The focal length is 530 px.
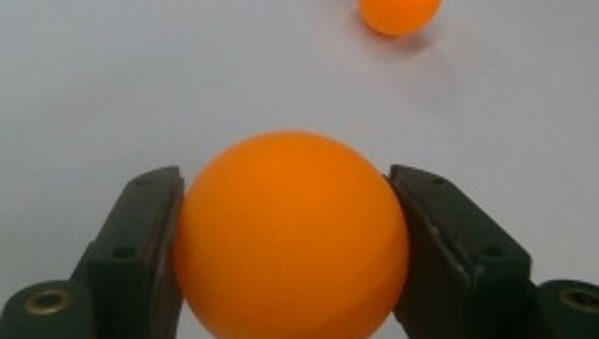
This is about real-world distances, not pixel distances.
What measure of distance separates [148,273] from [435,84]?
0.727 feet

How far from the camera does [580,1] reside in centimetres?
33.4

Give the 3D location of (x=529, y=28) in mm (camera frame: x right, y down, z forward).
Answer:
(124, -77, 309)

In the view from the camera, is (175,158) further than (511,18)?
No

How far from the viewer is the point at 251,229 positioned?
0.070 metres

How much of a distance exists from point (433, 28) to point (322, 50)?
0.220 ft

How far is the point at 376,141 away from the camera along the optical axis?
0.241m

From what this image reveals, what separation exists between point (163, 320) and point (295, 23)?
0.708ft

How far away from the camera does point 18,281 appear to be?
171 millimetres

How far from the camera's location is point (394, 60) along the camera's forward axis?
0.271 metres

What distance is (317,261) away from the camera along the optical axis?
0.225ft

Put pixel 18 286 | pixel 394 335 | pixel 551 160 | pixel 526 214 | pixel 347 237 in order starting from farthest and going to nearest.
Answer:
pixel 551 160, pixel 526 214, pixel 394 335, pixel 18 286, pixel 347 237

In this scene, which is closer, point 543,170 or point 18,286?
point 18,286

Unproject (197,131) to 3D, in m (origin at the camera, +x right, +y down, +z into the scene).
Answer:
(-0.043, -0.016, 0.222)

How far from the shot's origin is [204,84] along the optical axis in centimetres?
23.7

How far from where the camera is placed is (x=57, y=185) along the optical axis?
0.193 metres

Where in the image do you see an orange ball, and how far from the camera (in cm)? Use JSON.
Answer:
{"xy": [288, 244], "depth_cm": 6.8}

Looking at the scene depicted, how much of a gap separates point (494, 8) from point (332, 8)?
9.5cm
